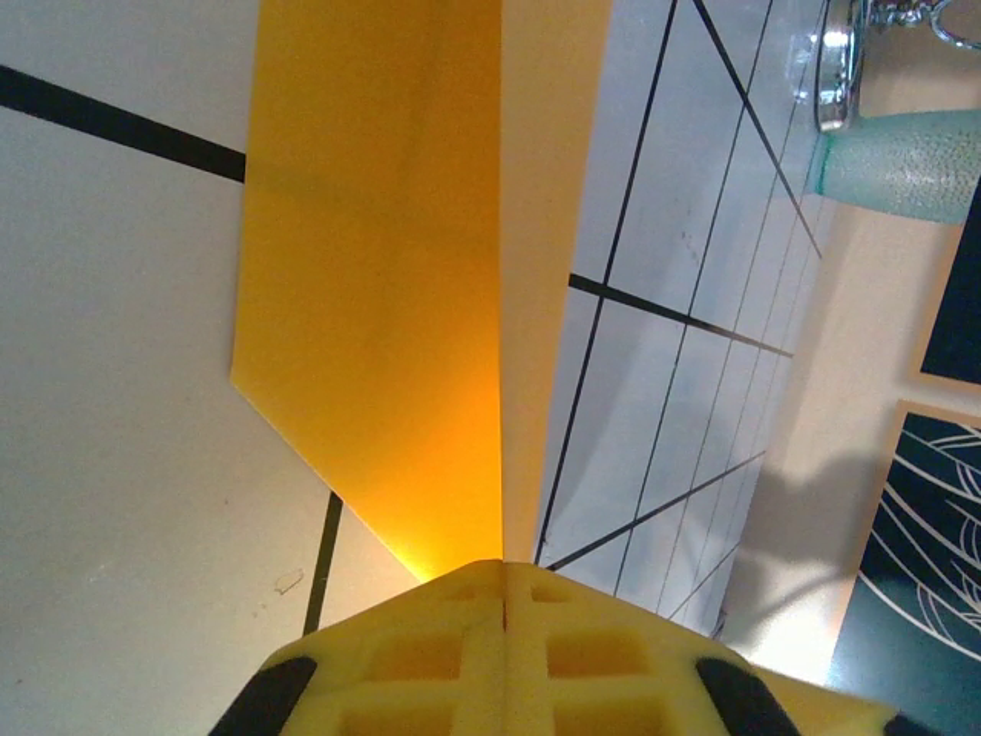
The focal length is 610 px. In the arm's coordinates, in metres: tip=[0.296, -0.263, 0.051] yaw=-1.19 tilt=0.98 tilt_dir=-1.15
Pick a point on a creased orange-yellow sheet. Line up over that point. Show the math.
Creased orange-yellow sheet: pixel (368, 276)
Going straight down, the gripper lands at: (316, 502)
Offset right in the image ~ 0.015 m
Offset up in the image ~ 0.041 m
Image right, in the arm's axes = (cos(yaw), sin(yaw)) = (cos(-1.19), sin(-1.19)) = (0.372, -0.928)
Image up, in the arm's axes = (-sin(yaw), cos(yaw)) = (0.928, 0.372)
Move = offset right * image right + offset up * image up = 0.015 * (0.372, -0.928) + 0.041 * (0.928, 0.372) = (0.044, 0.001) m
Target = tip + move = (0.296, -0.263) + (0.044, 0.001) = (0.340, -0.262) m
Distance to move = sqrt(0.044**2 + 0.001**2) = 0.044 m
Lined up to begin with (within 0.02 m)? 0.044 >= 0.02, so no
